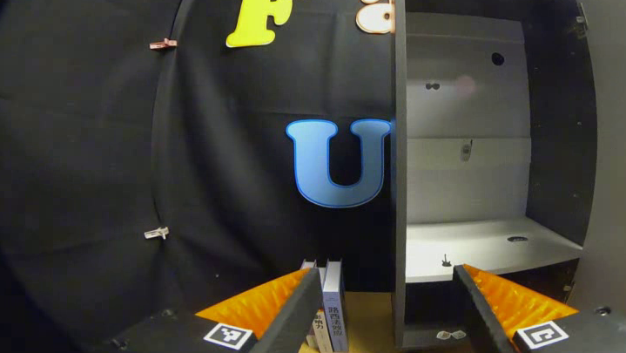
Going by depth from the camera, is the spot at [482, 68] the nearer one relative to the spot at [180, 126]? Yes or no?
Answer: Yes
Which has the lower depth value, the spot at [420, 138] or the spot at [266, 310]?
Answer: spot at [266, 310]
Depth of the spot at [171, 94] from the viewer in mm?
Answer: 836
